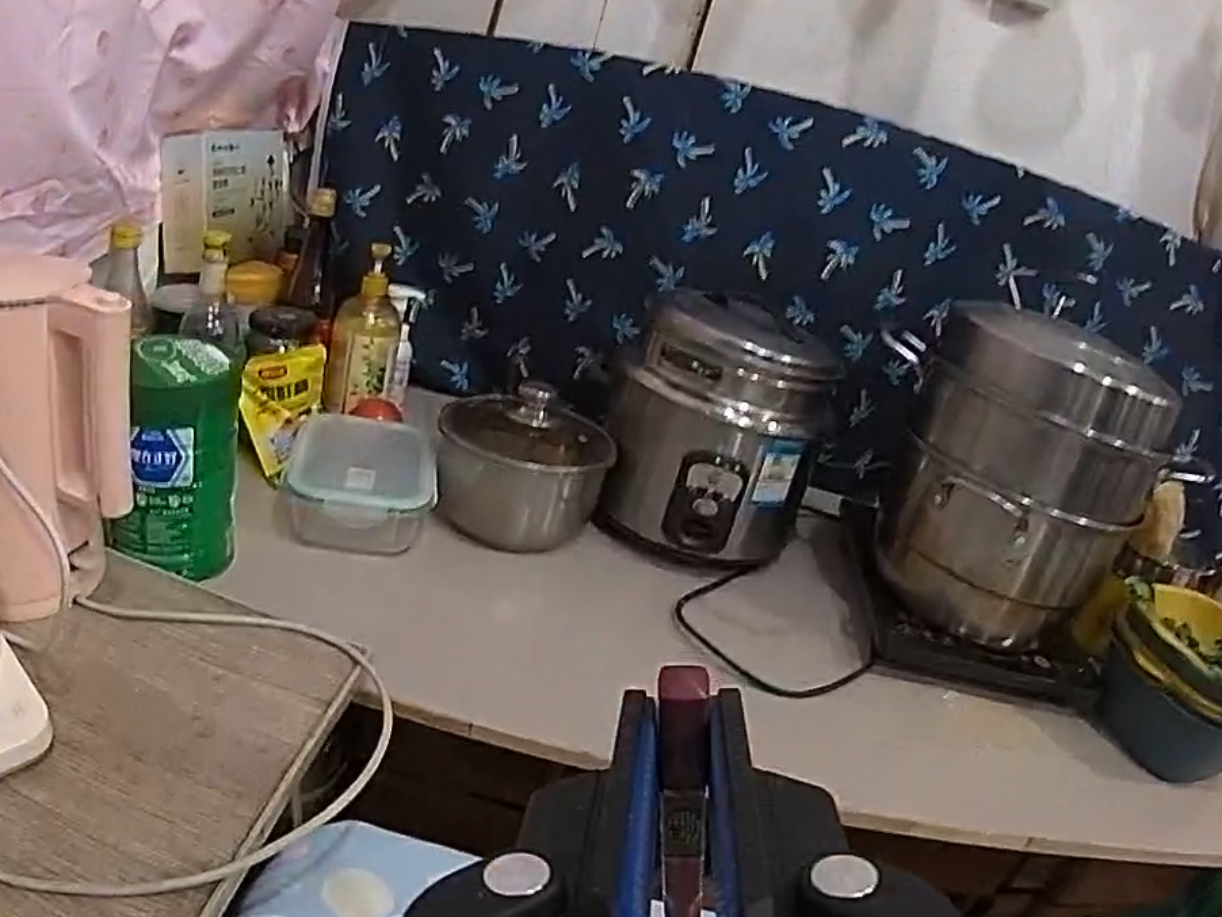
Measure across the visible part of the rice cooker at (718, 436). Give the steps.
True size ≈ 22.4 cm
Edges: (607, 399), (806, 466)
Size in pixels = √((806 − 607)² + (466 − 399)²) = 210 px
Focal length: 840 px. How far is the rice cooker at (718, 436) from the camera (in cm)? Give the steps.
Depth = focal length × true size / size in pixels = 840 × 22.4 / 210 = 89.6 cm
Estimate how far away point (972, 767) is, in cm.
70.6
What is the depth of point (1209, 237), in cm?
106.8
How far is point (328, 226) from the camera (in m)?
0.897
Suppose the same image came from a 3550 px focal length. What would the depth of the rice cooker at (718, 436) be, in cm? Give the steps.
Depth = focal length × true size / size in pixels = 3550 × 22.4 / 210 = 378.7 cm
